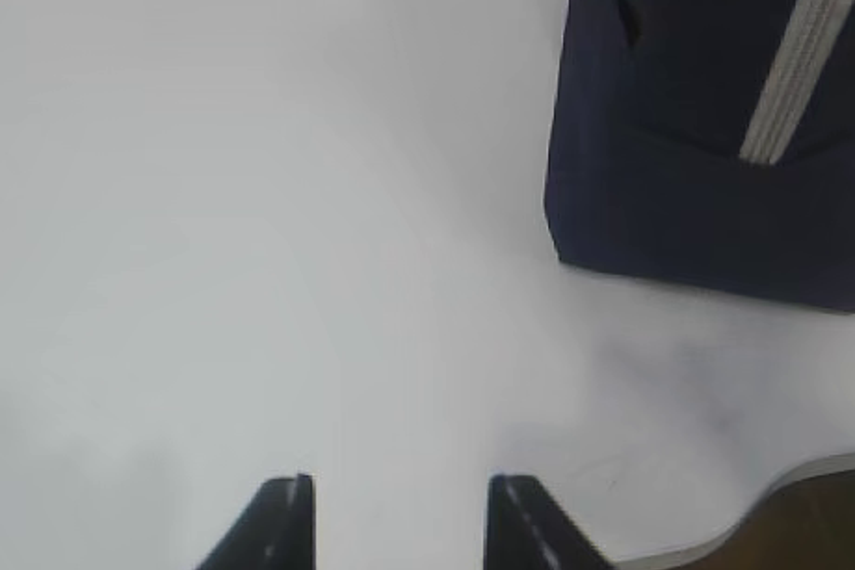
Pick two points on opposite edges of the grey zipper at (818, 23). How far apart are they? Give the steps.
Real size ≈ 1.6 cm
Edge pixels: (792, 14), (839, 31)
Size in pixels = √((839 − 792)² + (31 − 14)²) = 50 px
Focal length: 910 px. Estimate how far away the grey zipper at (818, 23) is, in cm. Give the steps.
Distance = focal length × real size ÷ size in pixels = 910 × 1.6 ÷ 50 = 29.1 cm
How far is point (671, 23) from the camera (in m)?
0.306
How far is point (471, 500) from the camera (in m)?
0.364
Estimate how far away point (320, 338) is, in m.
0.416
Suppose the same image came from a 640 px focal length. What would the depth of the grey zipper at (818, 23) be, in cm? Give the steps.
Distance = focal length × real size ÷ size in pixels = 640 × 1.6 ÷ 50 = 20.5 cm
